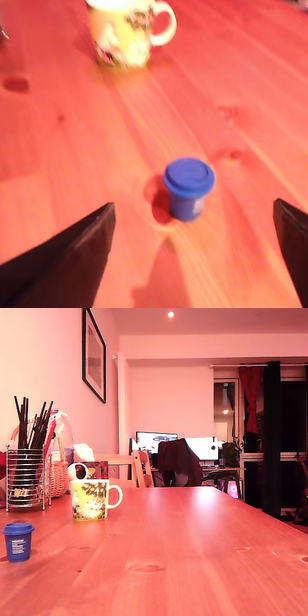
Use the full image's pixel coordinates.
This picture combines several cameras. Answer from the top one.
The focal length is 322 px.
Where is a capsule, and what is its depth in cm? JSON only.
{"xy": [188, 187], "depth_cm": 21.3}
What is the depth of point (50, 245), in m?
0.09
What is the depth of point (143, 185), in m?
0.27
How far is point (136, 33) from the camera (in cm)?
38.9
